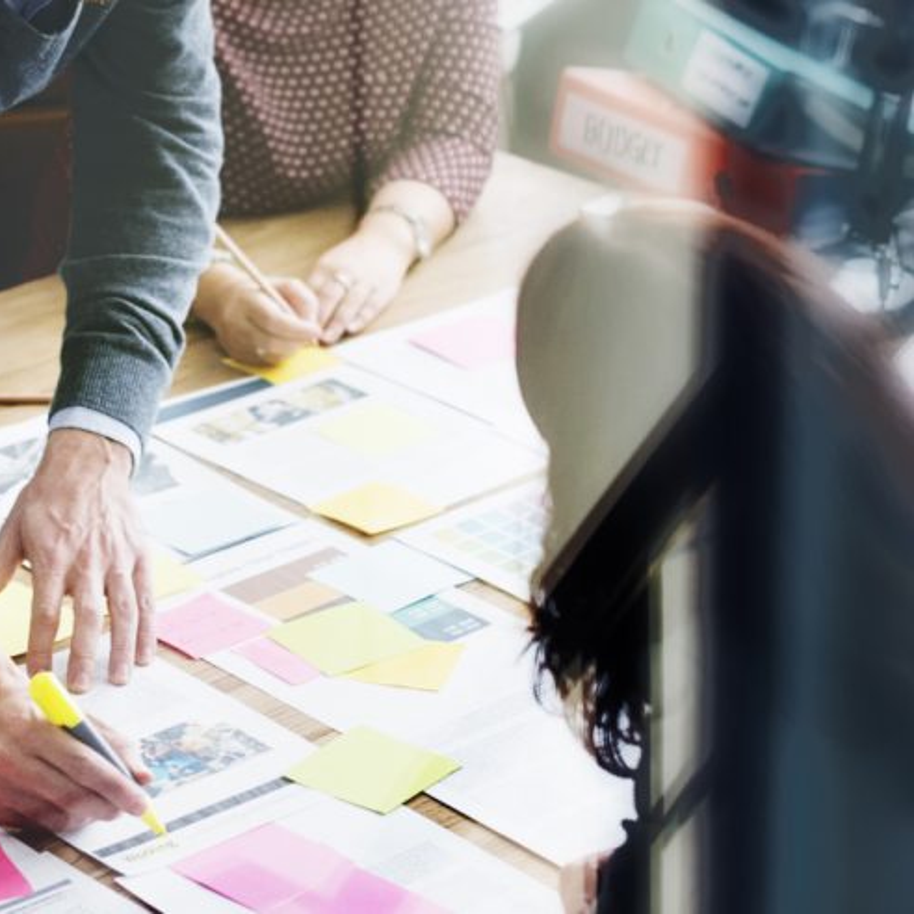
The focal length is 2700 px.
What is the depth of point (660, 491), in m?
1.188
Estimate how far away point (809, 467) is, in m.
1.143
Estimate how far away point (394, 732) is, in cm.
165.4
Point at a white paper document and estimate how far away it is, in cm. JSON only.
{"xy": [156, 491], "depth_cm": 193.7}
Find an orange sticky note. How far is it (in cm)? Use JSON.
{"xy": [376, 508], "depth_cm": 191.0}
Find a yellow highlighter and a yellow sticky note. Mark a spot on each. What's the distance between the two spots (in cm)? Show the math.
Yellow highlighter: pixel (82, 731), depth ~ 155.6 cm
Yellow sticky note: pixel (372, 770), depth ~ 161.8 cm
Difference in the image plane ~ 17.3 cm
Depth difference = 161.8 - 155.6 = 6.2 cm
Total distance = sqrt(difference in the image plane**2 + depth difference**2) = sqrt(17.3**2 + 6.2**2) = 18.4 cm
